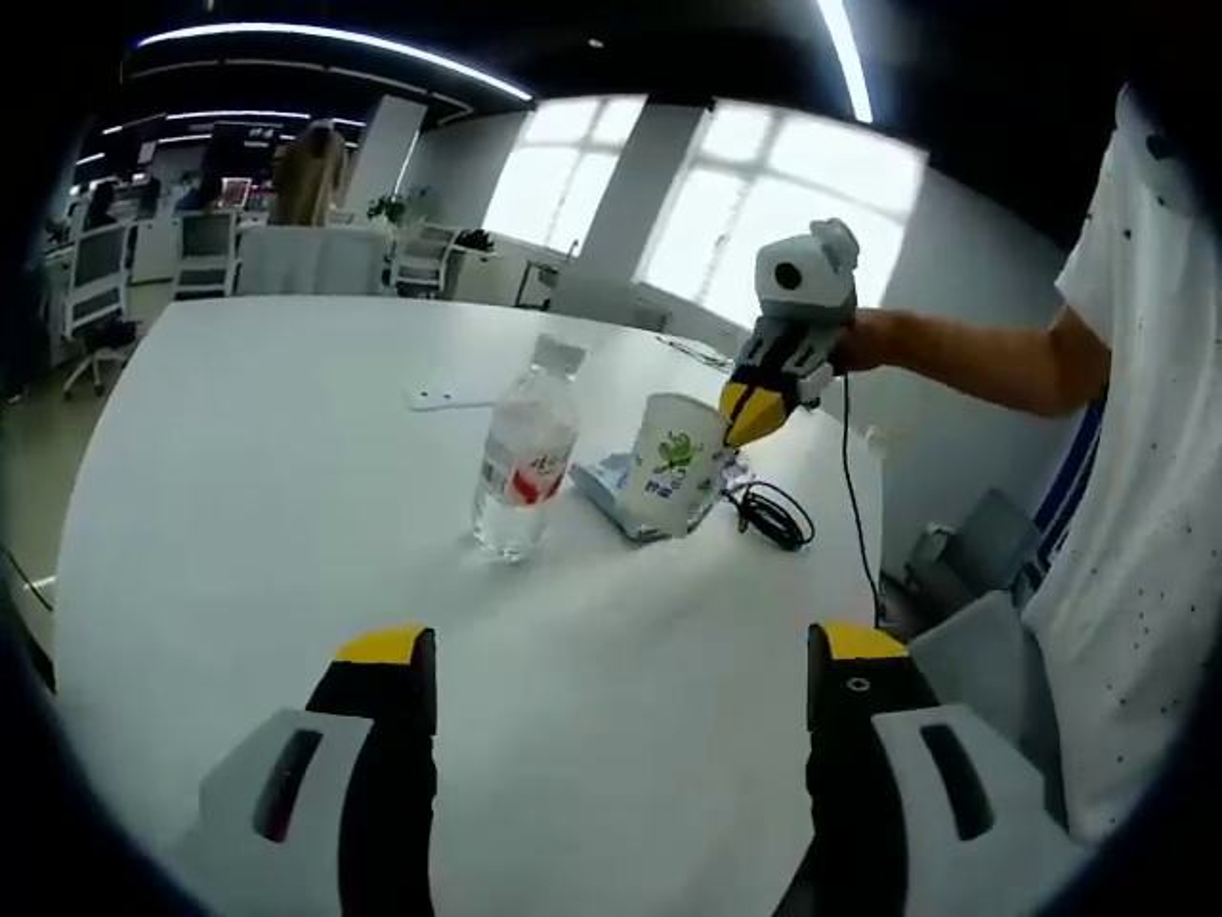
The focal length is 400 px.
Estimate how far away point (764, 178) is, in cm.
224.5
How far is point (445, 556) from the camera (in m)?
0.281
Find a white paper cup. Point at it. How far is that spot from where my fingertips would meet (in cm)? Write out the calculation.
Where the fingertips would meet: pixel (614, 609), depth ~ 12.4 cm
White paper cup: pixel (673, 478), depth ~ 25.0 cm
Ahead = object depth - fingertip depth = 25.0 - 12.4 = 12.6 cm
Right of the fingertips ~ 3.4 cm
Down from the fingertips ~ -3.6 cm
Total distance = sqrt(ahead**2 + right**2 + down**2) = sqrt(12.6**2 + 3.4**2 + (-3.6)**2) = 13.5 cm
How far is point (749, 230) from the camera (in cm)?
240.7
